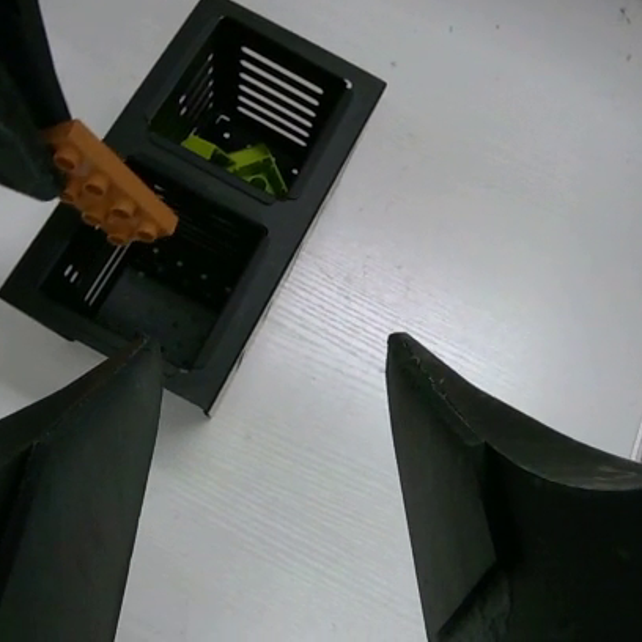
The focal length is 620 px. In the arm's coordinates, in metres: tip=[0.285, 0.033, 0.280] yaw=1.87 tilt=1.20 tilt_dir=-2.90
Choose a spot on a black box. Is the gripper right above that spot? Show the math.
Black box: at (238, 82)
Spot straight below the gripper: (235, 428)
Offset right in the picture ≈ -0.005 m
Offset up in the picture ≈ 0.194 m
Picture right, in the arm's axes = (cos(yaw), sin(yaw)) = (cos(1.87), sin(1.87)) = (-0.295, 0.956)
Picture up, in the arm's axes = (-sin(yaw), cos(yaw)) = (-0.956, -0.295)
Move = offset right · picture right + offset up · picture up = -0.005 · (-0.295, 0.956) + 0.194 · (-0.956, -0.295) = (-0.184, -0.062) m
New position = tip + move = (0.285, 0.033) + (-0.184, -0.062) = (0.101, -0.029) m
Length of the move = √((-0.184)² + (-0.062)²) = 0.194 m
Lined up (within 0.02 m)? 0.194 ≥ 0.02, so no
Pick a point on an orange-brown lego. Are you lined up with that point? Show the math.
Orange-brown lego: at (112, 197)
Spot straight below the gripper: (235, 428)
Offset right in the picture ≈ -0.057 m
Offset up in the picture ≈ 0.077 m
Picture right, in the arm's axes = (cos(yaw), sin(yaw)) = (cos(1.87), sin(1.87)) = (-0.295, 0.956)
Picture up, in the arm's axes = (-sin(yaw), cos(yaw)) = (-0.956, -0.295)
Move = offset right · picture right + offset up · picture up = -0.057 · (-0.295, 0.956) + 0.077 · (-0.956, -0.295) = (-0.057, -0.077) m
New position = tip + move = (0.285, 0.033) + (-0.057, -0.077) = (0.228, -0.044) m
Length of the move = √((-0.057)² + (-0.077)²) = 0.096 m
Lined up (within 0.02 m)? 0.096 ≥ 0.02, so no
